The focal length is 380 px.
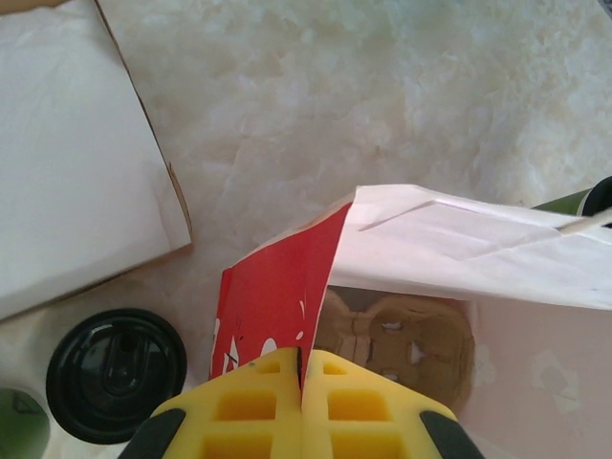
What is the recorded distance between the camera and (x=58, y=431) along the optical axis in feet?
0.913

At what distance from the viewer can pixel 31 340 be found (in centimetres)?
27.9

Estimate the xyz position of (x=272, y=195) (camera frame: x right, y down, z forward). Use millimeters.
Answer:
(-25, -33, 339)

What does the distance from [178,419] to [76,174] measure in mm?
259

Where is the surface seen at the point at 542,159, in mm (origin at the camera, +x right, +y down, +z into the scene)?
(277, -84, 424)

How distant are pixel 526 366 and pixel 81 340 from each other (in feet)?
0.984

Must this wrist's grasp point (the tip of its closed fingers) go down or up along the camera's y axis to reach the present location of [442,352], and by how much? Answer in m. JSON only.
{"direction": "down", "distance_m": 0.060}

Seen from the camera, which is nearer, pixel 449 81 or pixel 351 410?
pixel 351 410

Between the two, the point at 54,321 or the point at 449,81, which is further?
the point at 449,81

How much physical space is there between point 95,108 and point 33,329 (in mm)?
172

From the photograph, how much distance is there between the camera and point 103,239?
0.267 meters

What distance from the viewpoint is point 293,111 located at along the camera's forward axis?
1.155ft

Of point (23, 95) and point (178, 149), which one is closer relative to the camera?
point (23, 95)

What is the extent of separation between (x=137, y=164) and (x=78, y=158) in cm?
4.0

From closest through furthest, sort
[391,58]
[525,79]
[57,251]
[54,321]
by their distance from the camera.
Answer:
[57,251] → [54,321] → [391,58] → [525,79]

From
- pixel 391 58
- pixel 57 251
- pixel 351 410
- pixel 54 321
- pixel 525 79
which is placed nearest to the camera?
pixel 351 410

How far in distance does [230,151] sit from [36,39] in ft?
0.521

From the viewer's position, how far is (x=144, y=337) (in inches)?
11.04

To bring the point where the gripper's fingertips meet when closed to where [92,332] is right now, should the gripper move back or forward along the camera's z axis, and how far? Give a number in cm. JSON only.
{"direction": "forward", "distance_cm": 17.3}

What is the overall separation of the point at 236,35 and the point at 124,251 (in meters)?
0.220

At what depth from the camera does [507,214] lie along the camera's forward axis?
0.329ft

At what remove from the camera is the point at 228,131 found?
1.096 ft

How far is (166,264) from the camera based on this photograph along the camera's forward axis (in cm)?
31.0

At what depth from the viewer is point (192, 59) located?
1.089 feet

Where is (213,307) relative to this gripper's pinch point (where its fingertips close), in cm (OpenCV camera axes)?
(-7.3, 2.9, 22.3)

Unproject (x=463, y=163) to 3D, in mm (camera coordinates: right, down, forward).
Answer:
(173, -74, 396)

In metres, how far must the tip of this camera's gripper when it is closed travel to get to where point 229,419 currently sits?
0.026
